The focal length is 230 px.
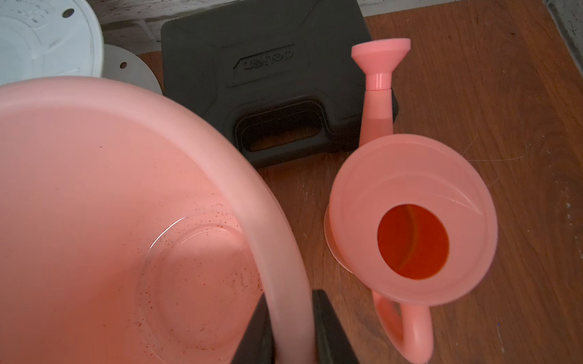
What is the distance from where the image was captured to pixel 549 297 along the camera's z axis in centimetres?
22.1

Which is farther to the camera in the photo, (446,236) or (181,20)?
(181,20)

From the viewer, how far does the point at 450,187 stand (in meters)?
0.139

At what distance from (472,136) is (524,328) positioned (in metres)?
0.185

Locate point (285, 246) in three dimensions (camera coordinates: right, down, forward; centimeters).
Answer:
(-0.2, 1.9, 7.6)

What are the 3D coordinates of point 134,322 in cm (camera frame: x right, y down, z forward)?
(-10.5, 8.7, 16.0)

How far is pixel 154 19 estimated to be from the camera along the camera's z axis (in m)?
0.337

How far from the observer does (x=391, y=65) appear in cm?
16.9

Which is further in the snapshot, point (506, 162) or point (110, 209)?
point (506, 162)

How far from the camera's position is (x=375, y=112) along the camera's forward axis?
0.182 metres

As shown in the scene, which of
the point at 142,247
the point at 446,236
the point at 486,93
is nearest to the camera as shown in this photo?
the point at 446,236

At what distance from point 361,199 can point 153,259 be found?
151 mm

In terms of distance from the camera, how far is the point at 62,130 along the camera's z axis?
3.81 inches

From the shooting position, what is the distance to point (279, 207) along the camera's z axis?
81 millimetres

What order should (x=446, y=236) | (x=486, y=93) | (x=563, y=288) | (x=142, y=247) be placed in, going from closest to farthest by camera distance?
(x=446, y=236)
(x=142, y=247)
(x=563, y=288)
(x=486, y=93)

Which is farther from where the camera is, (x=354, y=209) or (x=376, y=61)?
(x=376, y=61)

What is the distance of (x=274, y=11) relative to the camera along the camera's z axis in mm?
260

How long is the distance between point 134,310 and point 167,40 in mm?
254

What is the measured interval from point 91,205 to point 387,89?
0.210 metres

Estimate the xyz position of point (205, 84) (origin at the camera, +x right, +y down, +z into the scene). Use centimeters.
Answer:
(-9.2, -9.8, 24.6)

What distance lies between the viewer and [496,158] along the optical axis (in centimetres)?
25.8

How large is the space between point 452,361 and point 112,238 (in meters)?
0.298

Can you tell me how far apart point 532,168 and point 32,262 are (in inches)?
16.85
